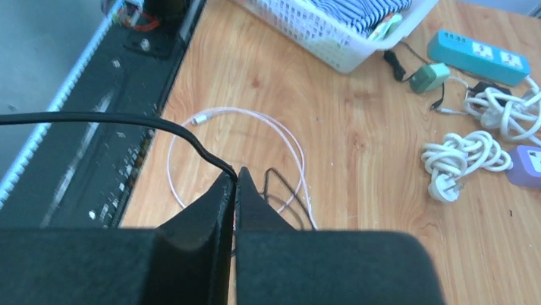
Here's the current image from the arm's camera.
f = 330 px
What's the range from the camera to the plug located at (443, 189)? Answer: About 38.9 cm from the camera.
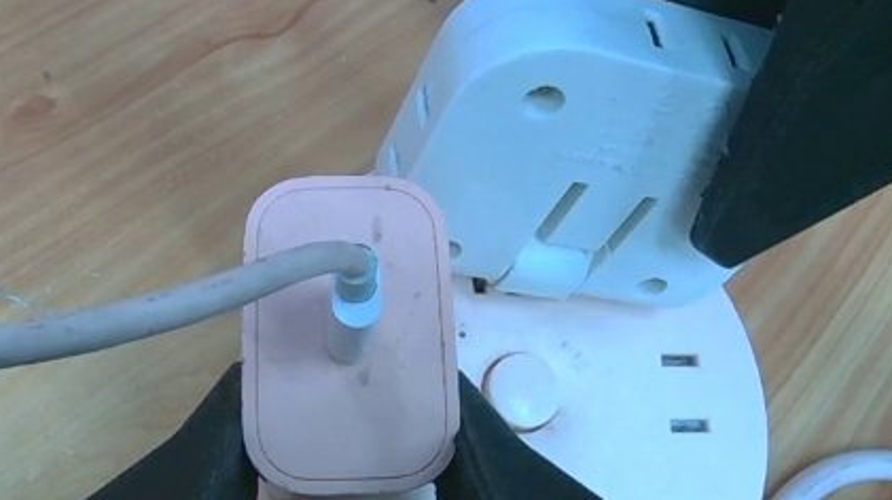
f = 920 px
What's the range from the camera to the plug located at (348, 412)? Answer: About 11.2 cm from the camera.
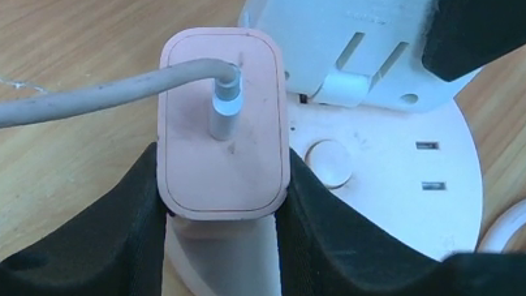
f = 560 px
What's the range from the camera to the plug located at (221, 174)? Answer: About 11.2 cm from the camera.
